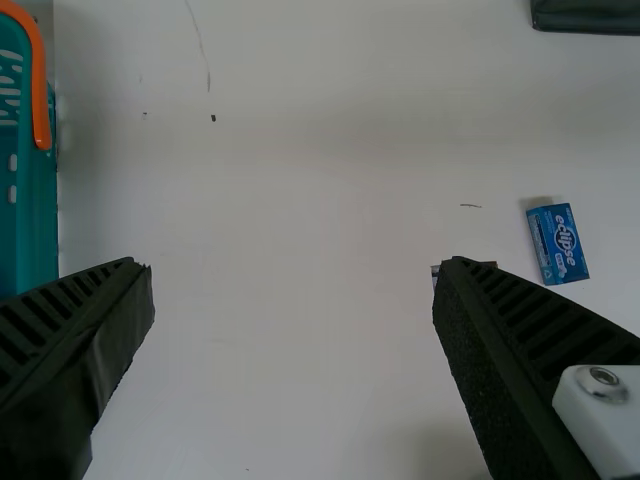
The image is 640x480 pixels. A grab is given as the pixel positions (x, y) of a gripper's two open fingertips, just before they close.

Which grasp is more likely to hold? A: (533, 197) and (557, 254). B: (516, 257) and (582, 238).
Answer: B

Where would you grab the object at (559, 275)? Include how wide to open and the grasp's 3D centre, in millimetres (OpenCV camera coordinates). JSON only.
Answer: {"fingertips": [[545, 201], [553, 291]], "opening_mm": 90, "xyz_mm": [230, 12, 387]}

